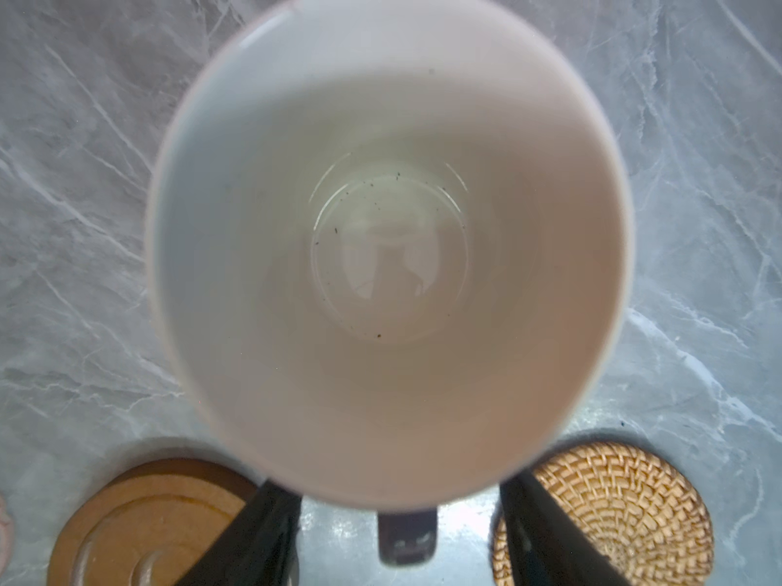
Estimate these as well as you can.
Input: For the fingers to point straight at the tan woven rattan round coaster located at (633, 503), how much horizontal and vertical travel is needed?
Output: You'd go 11.4cm right and 7.1cm down.
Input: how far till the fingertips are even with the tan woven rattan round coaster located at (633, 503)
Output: Roughly 3.6cm ahead of the tips.
